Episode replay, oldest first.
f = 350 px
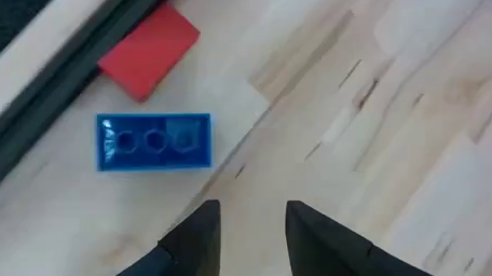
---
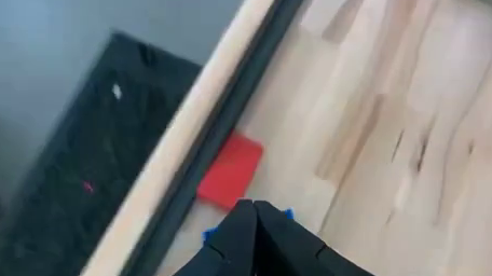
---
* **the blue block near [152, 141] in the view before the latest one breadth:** 1.2 inches
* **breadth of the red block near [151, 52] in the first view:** 1.2 inches
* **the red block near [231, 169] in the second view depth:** 10.3 inches
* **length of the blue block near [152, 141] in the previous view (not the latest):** 2.5 inches
